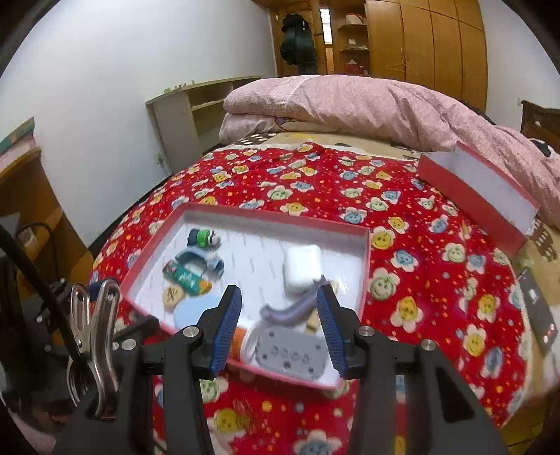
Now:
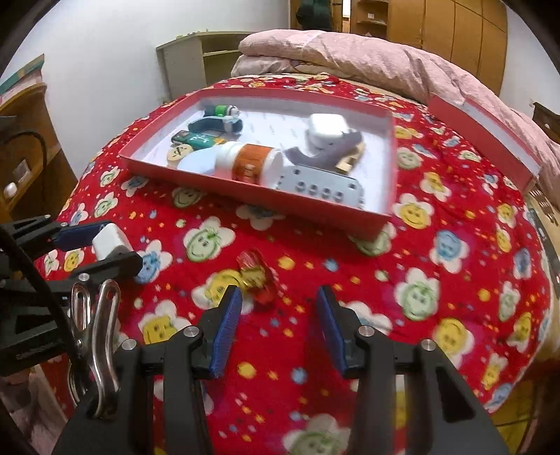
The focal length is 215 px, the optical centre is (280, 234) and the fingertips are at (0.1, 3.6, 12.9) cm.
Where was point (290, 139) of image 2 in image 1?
[269, 279]
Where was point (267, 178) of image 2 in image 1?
[245, 352]
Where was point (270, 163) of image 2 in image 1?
[246, 340]
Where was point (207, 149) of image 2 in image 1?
[194, 299]
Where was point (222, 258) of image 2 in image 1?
[219, 403]
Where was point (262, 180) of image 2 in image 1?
[241, 356]
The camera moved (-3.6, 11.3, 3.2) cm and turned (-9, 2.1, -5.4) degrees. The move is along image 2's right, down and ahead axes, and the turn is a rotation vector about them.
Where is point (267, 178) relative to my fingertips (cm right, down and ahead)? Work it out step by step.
Match in image 1: (245, 352)
Lens distortion: too large to triangulate
Depth ≈ 14.4 cm
Right of the camera ≈ -0.9 cm
Down from the camera ≈ -3.9 cm
Offset = (right, down, depth) - fingertips = (-0.9, -3.9, 14.4) - (0.1, 3.6, 12.9) = (-1.0, -7.5, 1.5) cm
Between the fingers? no
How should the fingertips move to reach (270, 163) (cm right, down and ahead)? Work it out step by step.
Match in image 1: (246, 340)
Lens distortion: too large to triangulate
Depth ≈ 14.1 cm
Right of the camera ≈ -0.7 cm
Down from the camera ≈ -4.9 cm
Offset = (right, down, depth) - fingertips = (-0.7, -4.9, 14.1) - (0.1, 3.6, 12.9) = (-0.8, -8.5, 1.2) cm
Between the fingers? no
